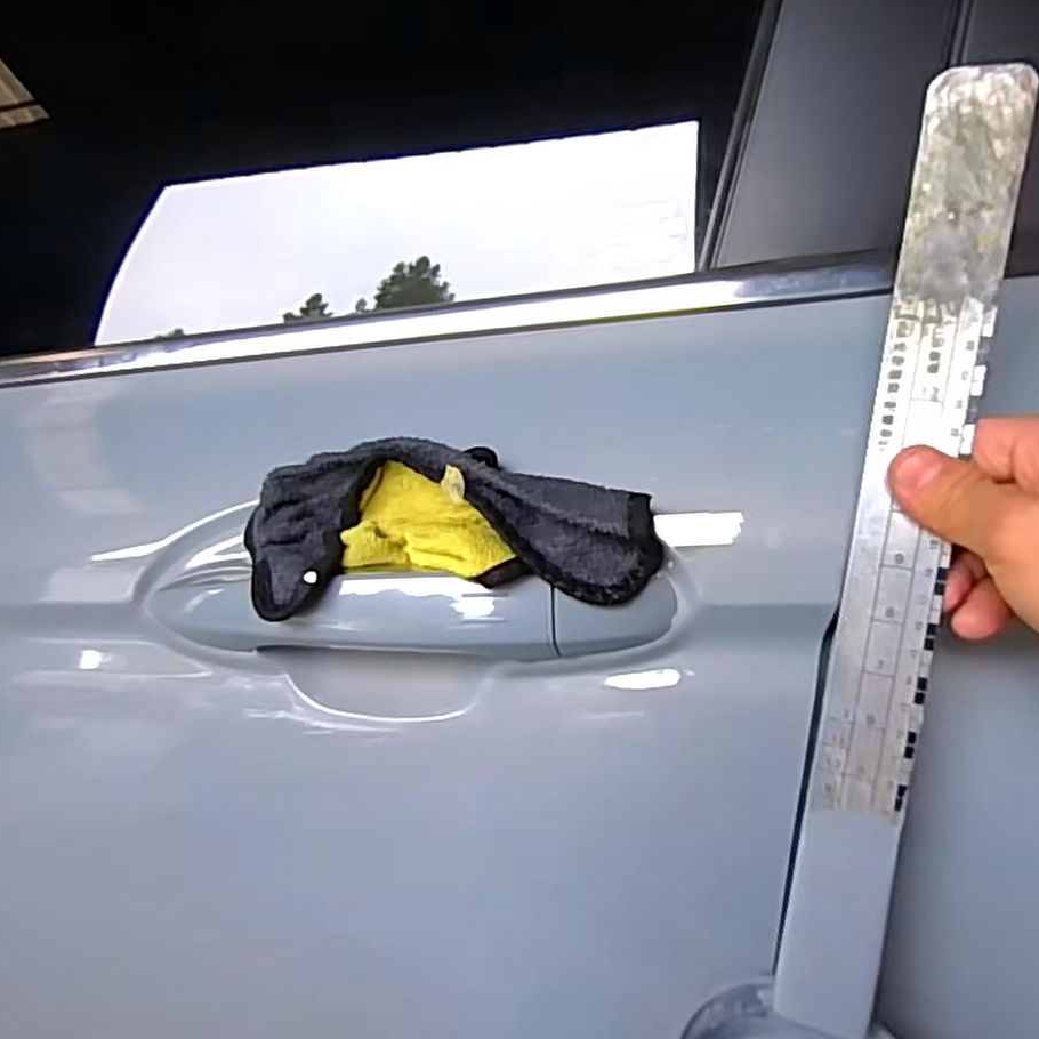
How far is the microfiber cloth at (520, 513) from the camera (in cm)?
36.3
